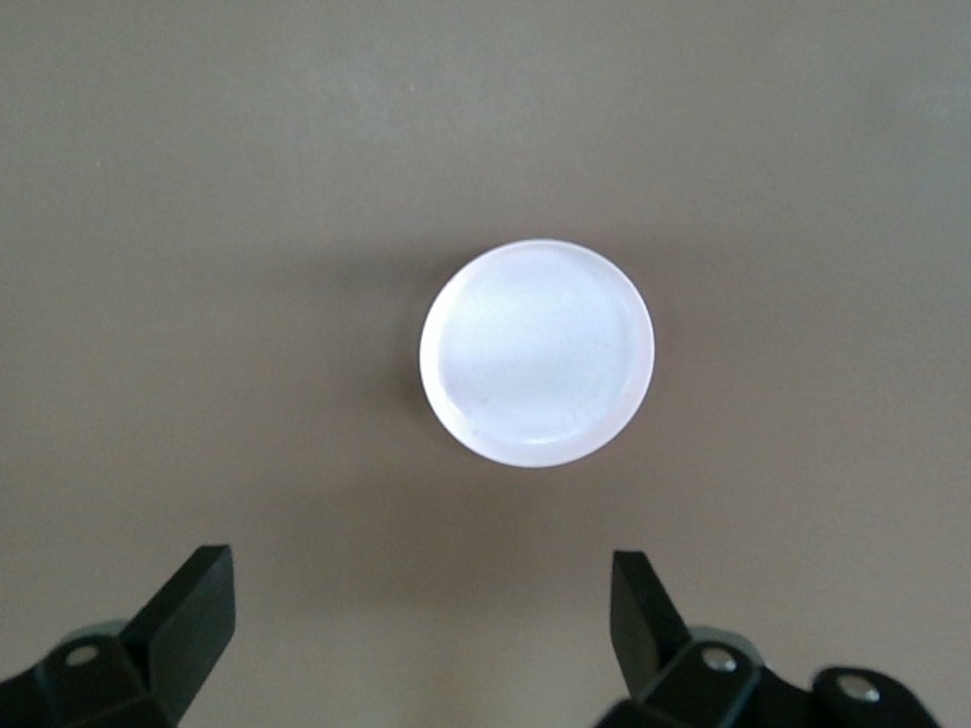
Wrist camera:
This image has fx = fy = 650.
From where this photo was taken, how far away is the white plate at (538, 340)? Reply in plain English.
Roughly 0.518 m from the viewpoint.
what sideways move puts the gripper in line with the white plate? Reply in plain English.
Roughly 0.069 m right for the white plate.
Looking through the gripper camera, what's the vertical distance between the gripper's aim line and the white plate? Reply in plain English.
0.011 m up in the tool frame.
